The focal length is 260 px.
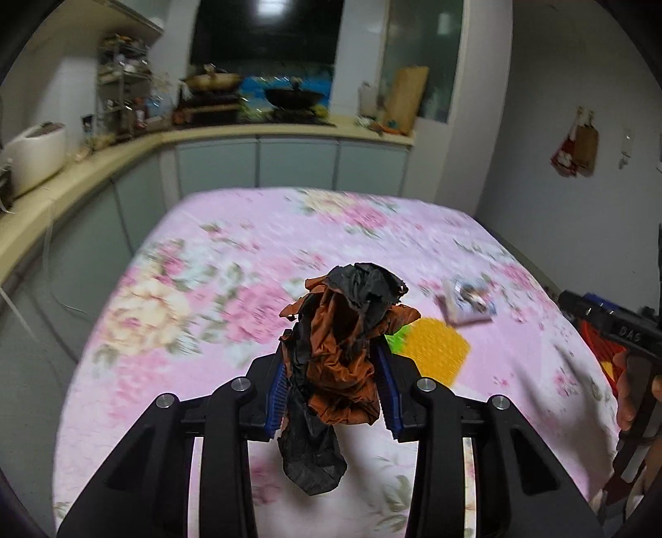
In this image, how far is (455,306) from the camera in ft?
0.82

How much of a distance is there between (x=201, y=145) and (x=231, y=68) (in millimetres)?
699

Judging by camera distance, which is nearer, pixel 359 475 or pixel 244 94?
pixel 359 475

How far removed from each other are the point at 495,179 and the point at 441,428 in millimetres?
2669

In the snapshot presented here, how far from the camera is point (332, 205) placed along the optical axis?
45.6 centimetres

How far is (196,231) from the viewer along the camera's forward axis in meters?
0.33

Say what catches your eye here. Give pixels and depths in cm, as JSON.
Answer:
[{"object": "crumpled orange-and-black wrapper", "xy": [335, 356], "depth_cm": 8.9}, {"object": "pink floral cloth", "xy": [231, 257], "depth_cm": 30.5}]

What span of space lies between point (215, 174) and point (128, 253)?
0.54m

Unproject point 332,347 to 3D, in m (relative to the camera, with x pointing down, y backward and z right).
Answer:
(0.026, -0.089, 0.001)

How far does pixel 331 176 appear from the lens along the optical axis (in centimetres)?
114.2

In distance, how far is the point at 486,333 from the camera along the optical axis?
255 mm

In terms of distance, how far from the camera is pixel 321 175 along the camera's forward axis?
3.690 feet

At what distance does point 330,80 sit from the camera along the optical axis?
1.27 metres

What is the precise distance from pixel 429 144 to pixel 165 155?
1181 mm

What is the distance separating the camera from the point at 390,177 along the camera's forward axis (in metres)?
1.23

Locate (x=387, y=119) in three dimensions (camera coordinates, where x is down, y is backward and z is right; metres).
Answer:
(-0.876, -1.223, 0.318)

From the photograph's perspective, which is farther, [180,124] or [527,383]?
[180,124]

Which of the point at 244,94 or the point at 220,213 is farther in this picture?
the point at 244,94
